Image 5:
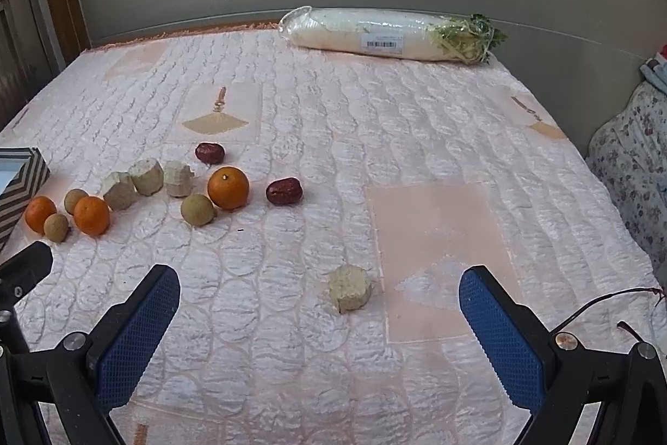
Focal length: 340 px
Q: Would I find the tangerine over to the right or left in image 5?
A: left
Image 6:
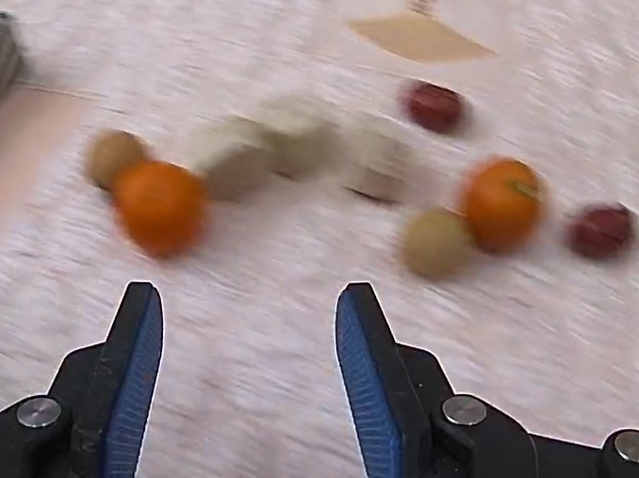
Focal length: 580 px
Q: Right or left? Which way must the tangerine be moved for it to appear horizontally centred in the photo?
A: right
